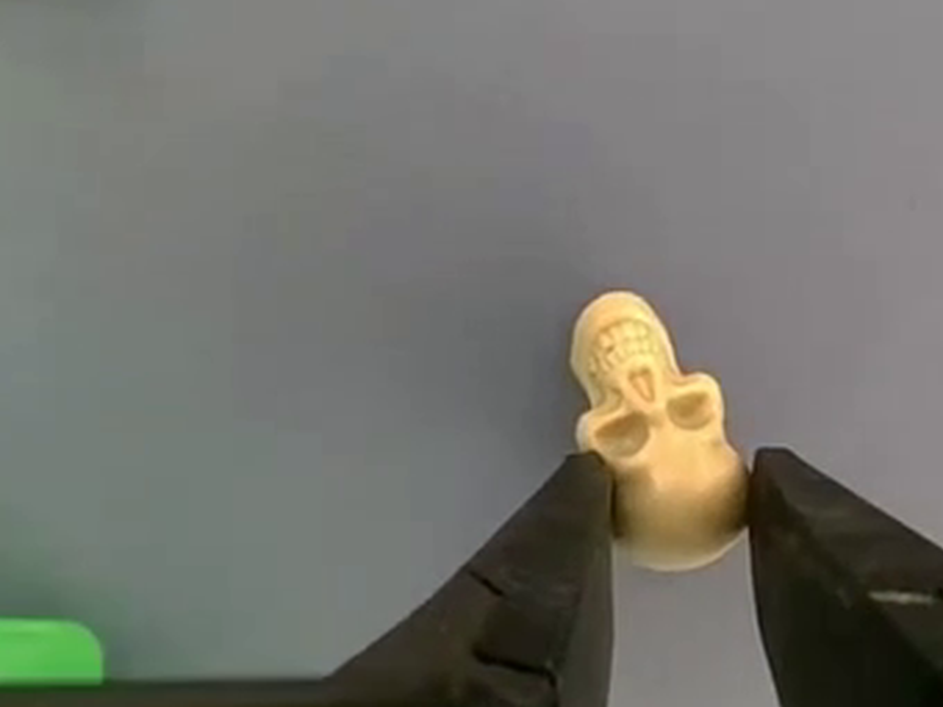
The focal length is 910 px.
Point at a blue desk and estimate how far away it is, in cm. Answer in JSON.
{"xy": [256, 273], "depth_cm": 10.9}
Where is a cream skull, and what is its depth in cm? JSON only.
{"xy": [647, 422], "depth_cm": 10.8}
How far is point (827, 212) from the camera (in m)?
0.118
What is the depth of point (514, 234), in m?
0.113
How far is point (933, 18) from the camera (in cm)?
11.4
